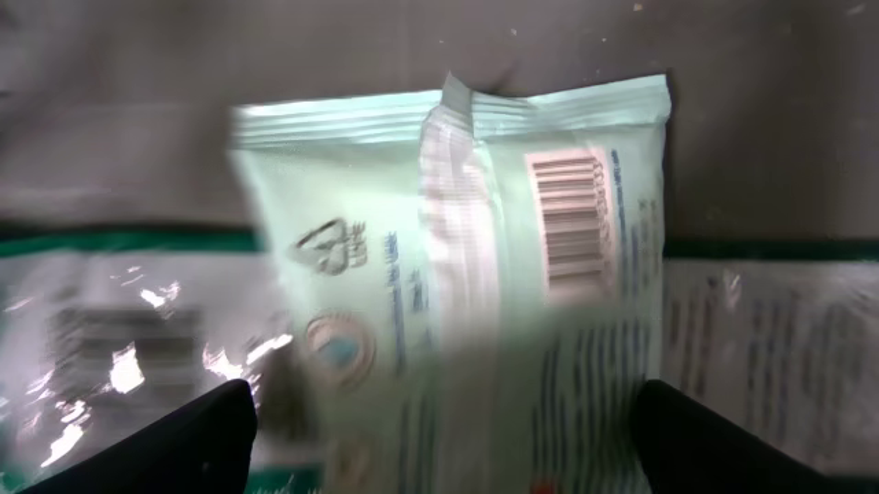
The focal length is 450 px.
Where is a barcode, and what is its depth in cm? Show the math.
Pixel: (569, 172)
Edges: (564, 149), (586, 300)
Size in the image = sqrt((586 - 564)**2 + (300 - 149)**2) = 153 px
Real size ~ 3.2 cm
Distance = focal length * real size / size in the image = 450 * 3.2 / 153 = 9.4 cm
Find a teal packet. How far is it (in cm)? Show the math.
Pixel: (464, 242)
Edges: (285, 287), (660, 284)
Size in the image = sqrt((660 - 285)**2 + (287 - 284)**2) = 375 px
Real size ~ 8.2 cm
Distance = focal length * real size / size in the image = 450 * 8.2 / 375 = 9.8 cm
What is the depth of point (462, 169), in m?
0.094
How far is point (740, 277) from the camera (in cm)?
10.0
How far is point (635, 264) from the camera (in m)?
0.096
